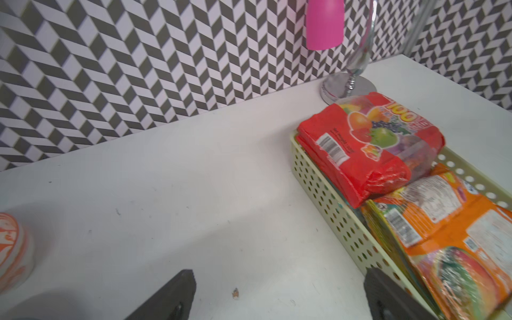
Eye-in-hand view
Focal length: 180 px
Operator: Edge to edge, how wide is the red candy bag at column 370, row 143?
Robot: It's about 16.6 cm across.
Operator: Say the depth of the red candy bag at column 370, row 143.
Robot: Depth: 24.3 cm.
